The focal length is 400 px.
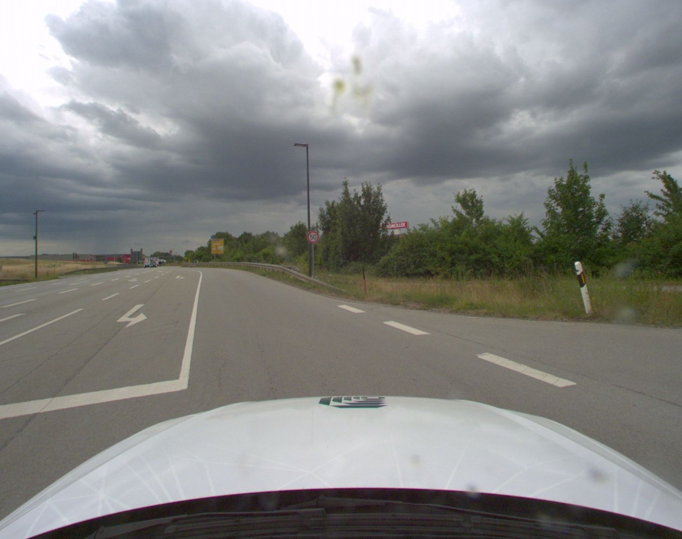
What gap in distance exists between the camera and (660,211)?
695 inches

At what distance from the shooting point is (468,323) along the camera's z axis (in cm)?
768

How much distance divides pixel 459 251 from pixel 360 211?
8.30 metres

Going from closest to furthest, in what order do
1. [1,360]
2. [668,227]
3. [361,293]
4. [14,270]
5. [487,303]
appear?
[1,360] < [487,303] < [361,293] < [668,227] < [14,270]

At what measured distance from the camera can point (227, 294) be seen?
16131 mm

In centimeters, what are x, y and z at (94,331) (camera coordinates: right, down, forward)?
(-542, 134, 907)

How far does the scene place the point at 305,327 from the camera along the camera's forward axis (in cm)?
816

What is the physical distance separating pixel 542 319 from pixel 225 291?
42.8 feet

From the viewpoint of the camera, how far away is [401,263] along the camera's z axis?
20808 millimetres

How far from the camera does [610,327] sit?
6.62 metres

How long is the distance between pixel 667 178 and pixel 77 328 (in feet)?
74.6

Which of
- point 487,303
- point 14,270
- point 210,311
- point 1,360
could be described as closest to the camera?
point 1,360

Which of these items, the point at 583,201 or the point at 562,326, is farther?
the point at 583,201

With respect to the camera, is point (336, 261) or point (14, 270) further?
point (14, 270)

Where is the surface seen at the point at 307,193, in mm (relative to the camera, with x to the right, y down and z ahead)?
(-1640, -3842, 20274)

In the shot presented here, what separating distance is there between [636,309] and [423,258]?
1206 centimetres

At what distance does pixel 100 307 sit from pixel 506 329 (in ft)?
41.4

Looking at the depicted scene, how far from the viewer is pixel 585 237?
1706 cm

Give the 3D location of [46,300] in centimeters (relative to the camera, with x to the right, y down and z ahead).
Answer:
(-1226, 126, 1712)

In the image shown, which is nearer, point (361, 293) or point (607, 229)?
point (361, 293)

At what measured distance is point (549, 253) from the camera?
1760 cm

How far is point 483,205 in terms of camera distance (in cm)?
1984

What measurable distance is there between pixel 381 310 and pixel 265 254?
45574mm
